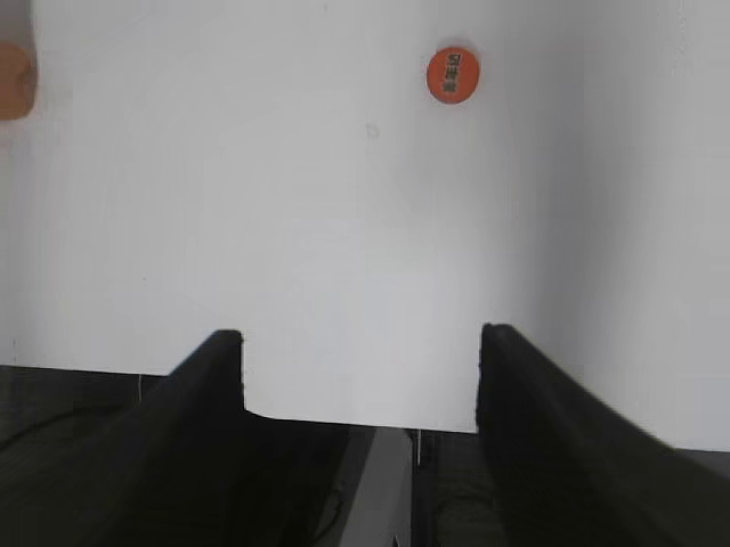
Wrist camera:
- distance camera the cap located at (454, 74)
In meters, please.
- 0.313 m
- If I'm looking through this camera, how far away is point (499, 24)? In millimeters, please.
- 313 mm
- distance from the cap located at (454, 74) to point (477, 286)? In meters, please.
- 0.123 m
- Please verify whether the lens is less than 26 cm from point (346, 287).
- No
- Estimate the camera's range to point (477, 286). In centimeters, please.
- 33.6 cm
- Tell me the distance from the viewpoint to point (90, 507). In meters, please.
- 0.062 m
